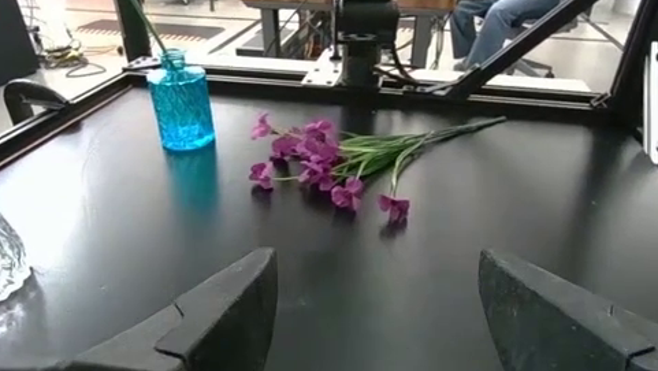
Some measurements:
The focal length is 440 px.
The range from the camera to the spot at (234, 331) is 0.073m.
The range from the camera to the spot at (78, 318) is 0.314m.
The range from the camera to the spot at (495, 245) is 0.377m.
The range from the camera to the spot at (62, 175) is 0.480m.
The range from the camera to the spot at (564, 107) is 0.598m.
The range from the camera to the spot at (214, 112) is 0.621m.
